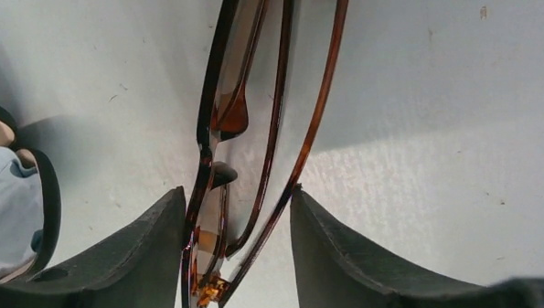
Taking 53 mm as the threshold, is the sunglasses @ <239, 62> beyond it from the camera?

yes

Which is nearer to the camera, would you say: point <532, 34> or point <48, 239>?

The closer one is point <532, 34>.

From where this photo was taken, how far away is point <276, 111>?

It's roughly 160 mm from the lens.

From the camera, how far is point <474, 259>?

It's roughly 180 mm from the lens.

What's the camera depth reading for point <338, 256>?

About 87 mm from the camera.

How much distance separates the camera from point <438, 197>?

Around 168 mm.

